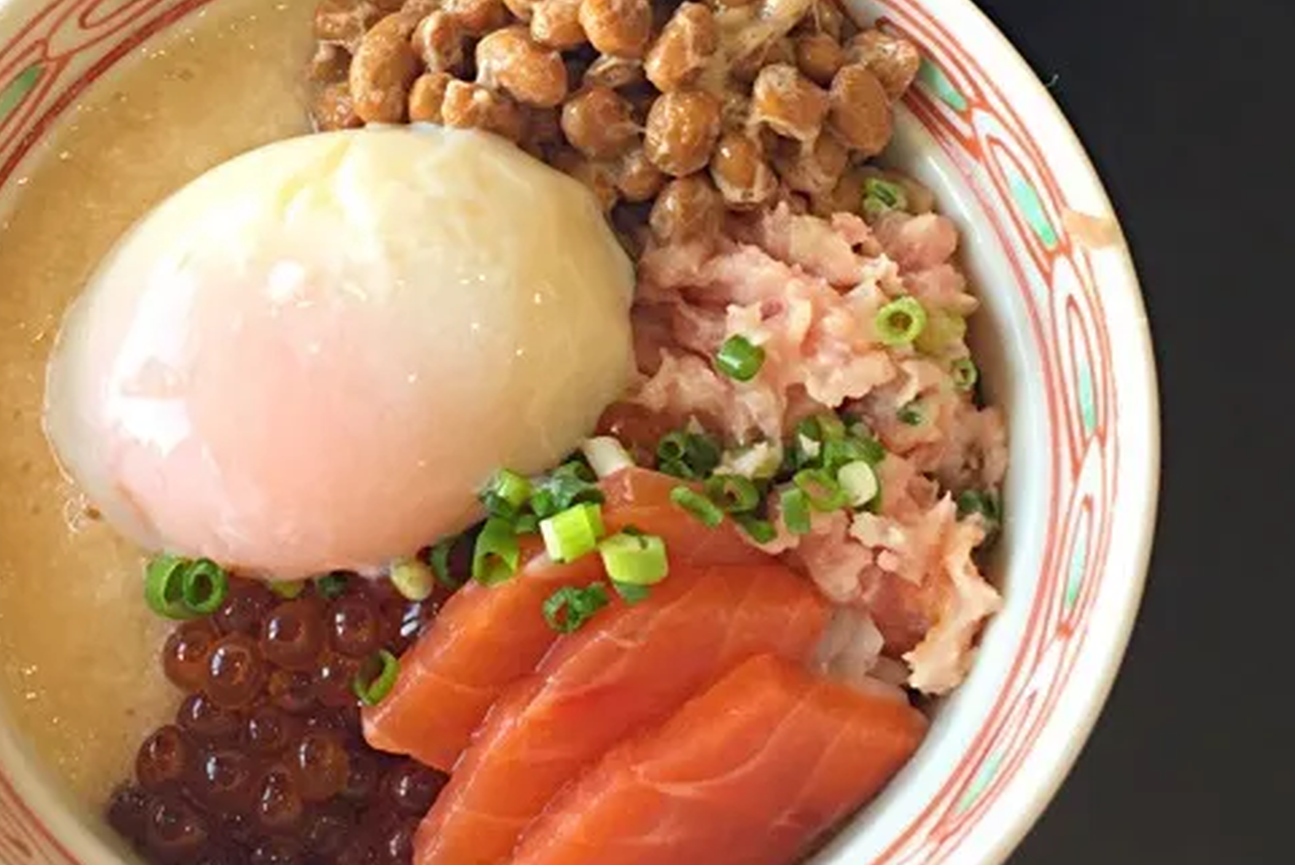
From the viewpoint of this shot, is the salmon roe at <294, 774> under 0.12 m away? no
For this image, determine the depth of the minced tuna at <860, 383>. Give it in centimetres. ~26.6 cm
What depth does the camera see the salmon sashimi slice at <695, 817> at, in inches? ~10.1 in
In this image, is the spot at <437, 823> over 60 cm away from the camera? no
